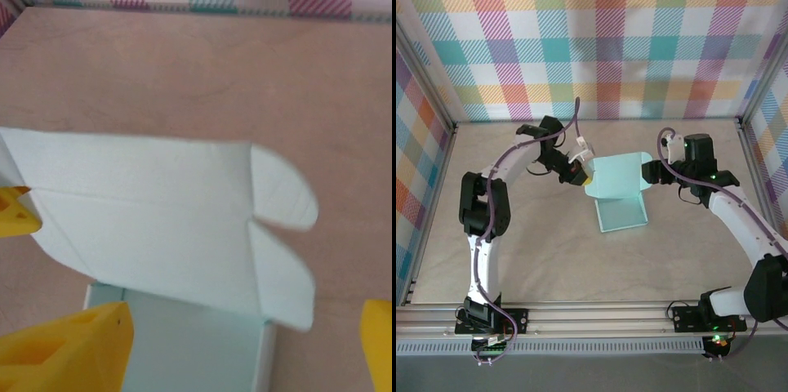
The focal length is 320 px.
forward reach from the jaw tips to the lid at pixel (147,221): 3.4 inches.
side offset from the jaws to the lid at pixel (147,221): Left by 2.1 inches.
